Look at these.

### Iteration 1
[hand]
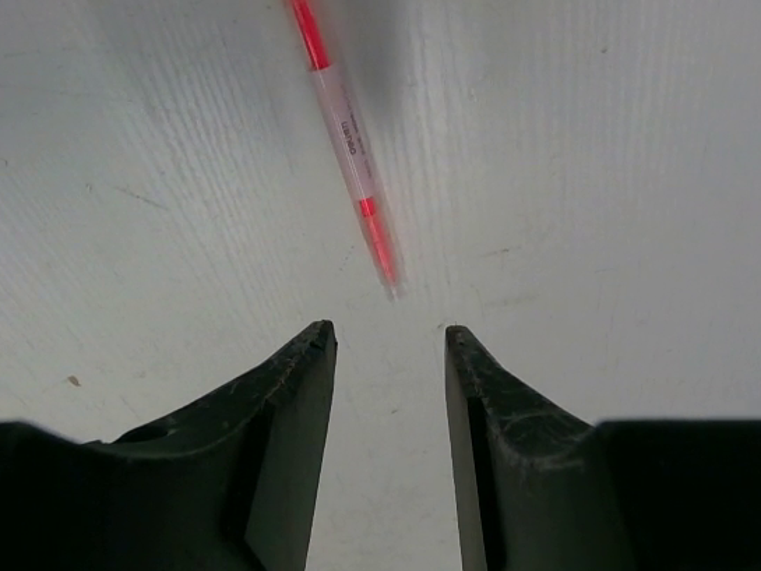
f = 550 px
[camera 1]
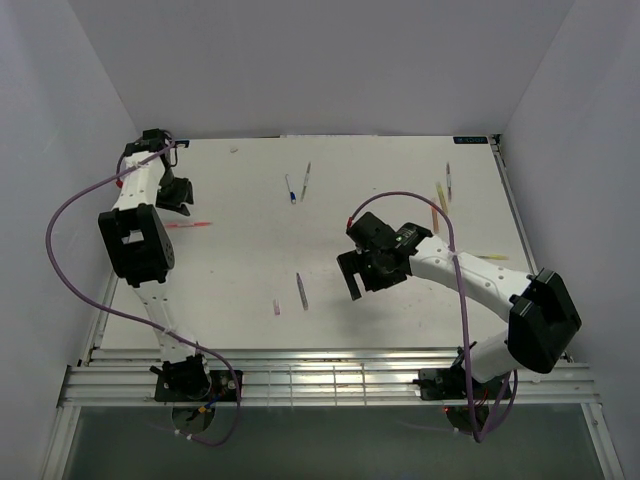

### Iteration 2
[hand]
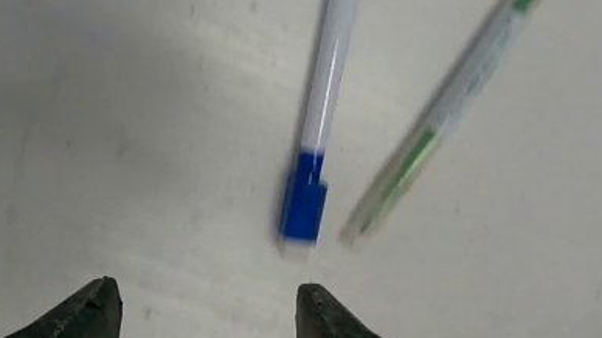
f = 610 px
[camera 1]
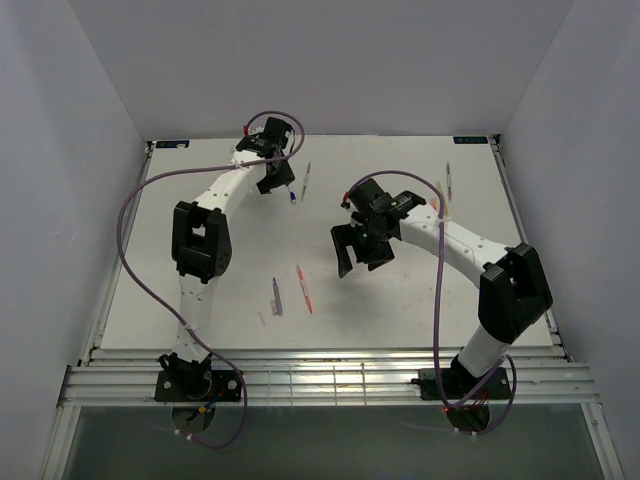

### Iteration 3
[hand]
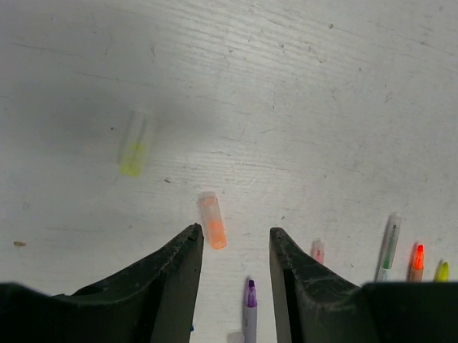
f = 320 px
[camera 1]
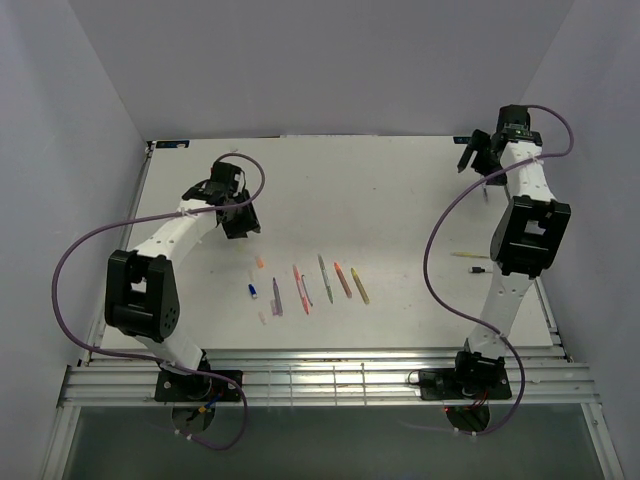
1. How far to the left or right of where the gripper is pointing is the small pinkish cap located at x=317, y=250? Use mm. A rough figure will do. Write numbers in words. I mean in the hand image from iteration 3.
Sixty-six millimetres to the right.
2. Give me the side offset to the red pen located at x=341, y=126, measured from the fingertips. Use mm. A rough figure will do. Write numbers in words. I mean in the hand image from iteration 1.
Seventeen millimetres to the left.
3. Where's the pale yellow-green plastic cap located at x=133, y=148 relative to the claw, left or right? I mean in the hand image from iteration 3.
Left.
